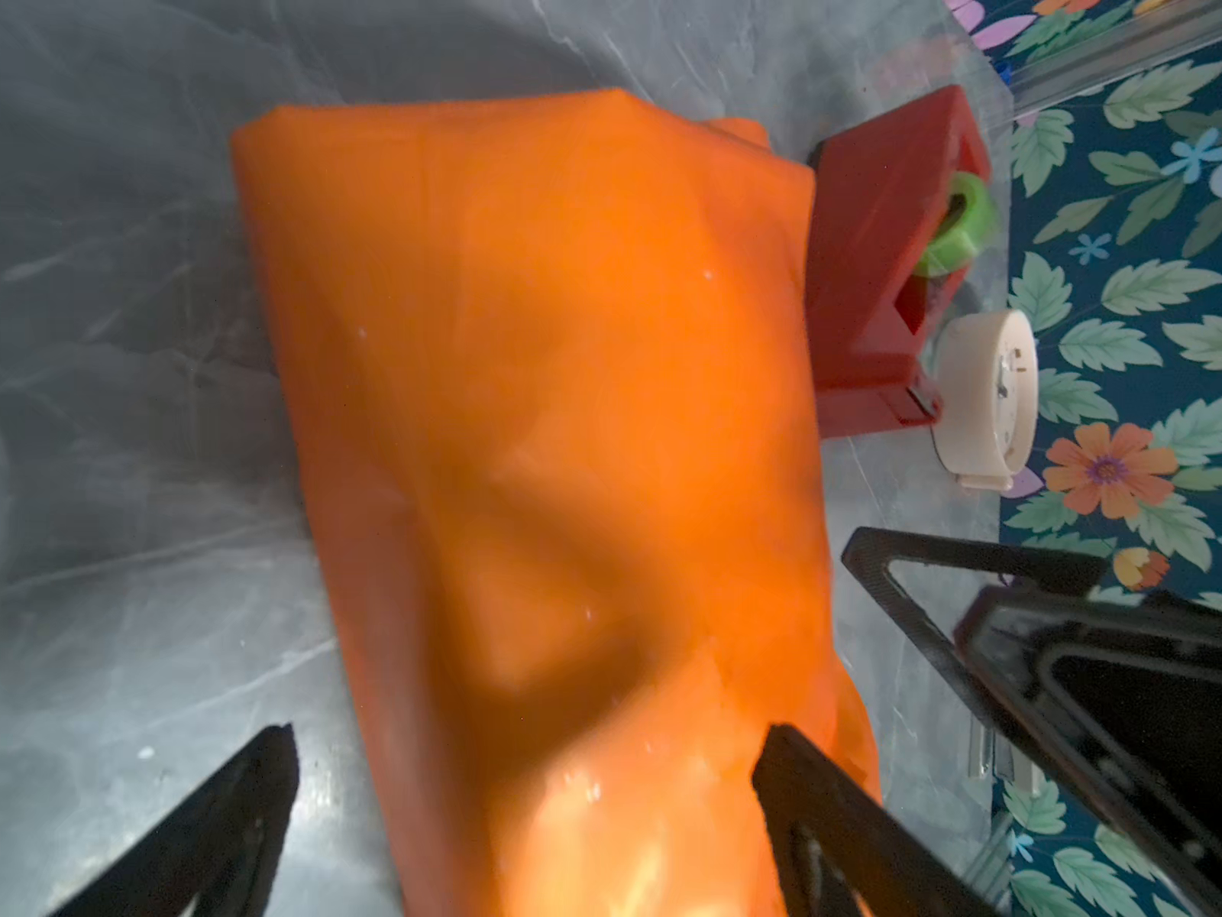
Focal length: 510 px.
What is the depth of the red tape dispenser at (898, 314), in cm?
23.9
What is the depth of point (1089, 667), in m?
0.106
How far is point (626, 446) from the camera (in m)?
0.103
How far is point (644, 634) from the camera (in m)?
0.107
